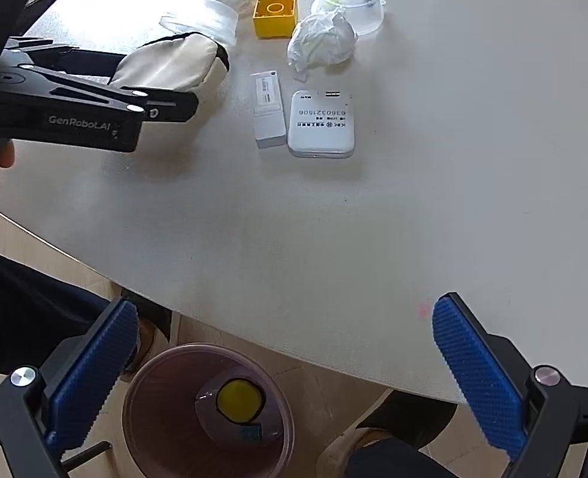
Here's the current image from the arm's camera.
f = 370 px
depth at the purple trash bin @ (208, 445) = 534 mm
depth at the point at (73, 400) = 69 mm
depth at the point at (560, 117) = 211 mm
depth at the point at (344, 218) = 201 mm
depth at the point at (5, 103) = 102 mm
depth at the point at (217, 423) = 549 mm
